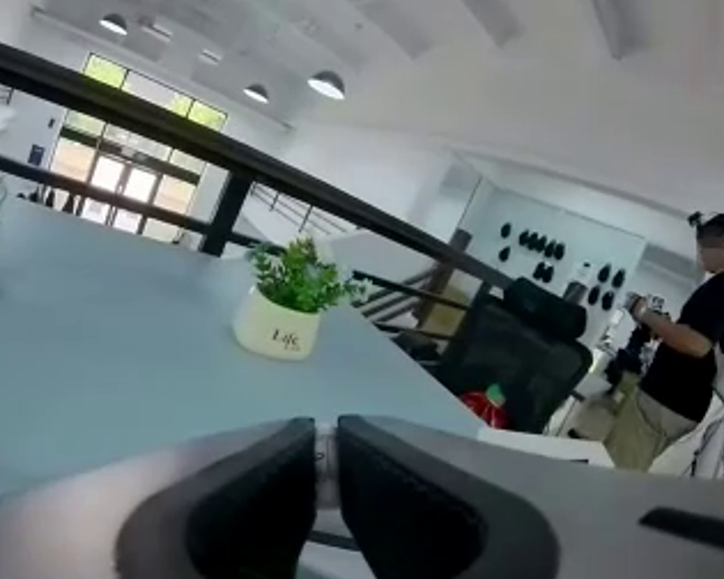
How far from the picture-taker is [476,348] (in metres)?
1.412

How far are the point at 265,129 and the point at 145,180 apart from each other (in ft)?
7.626

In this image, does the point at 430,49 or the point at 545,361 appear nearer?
the point at 545,361

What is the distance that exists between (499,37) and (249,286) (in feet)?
14.987

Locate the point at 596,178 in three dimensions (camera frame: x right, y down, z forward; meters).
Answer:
(2.343, -1.045, 3.041)

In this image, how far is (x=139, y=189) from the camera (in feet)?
16.707

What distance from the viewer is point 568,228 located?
4820 mm

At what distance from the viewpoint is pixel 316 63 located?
16.600 feet

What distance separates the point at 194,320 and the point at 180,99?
21.060ft

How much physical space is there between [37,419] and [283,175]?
30.53 inches

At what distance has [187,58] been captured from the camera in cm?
475.3

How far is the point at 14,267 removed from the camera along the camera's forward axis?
1.027ft

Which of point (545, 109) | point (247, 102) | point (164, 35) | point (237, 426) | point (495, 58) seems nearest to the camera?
point (237, 426)

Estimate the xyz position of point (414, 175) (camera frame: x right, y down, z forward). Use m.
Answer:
(0.753, -1.569, 4.663)

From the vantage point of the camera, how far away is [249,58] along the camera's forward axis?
506.0 centimetres

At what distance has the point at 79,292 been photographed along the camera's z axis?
0.358m

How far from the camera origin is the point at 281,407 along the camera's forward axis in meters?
0.394

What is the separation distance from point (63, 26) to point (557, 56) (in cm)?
730.9

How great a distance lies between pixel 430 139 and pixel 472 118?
0.604 metres

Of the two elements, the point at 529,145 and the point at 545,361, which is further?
the point at 529,145

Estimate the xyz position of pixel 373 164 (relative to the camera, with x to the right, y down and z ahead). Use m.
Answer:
(0.195, -1.883, 5.033)

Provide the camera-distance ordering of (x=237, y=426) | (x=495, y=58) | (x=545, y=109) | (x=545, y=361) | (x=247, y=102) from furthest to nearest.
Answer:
(x=247, y=102) > (x=495, y=58) > (x=545, y=109) > (x=545, y=361) > (x=237, y=426)

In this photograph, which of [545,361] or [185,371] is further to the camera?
[545,361]
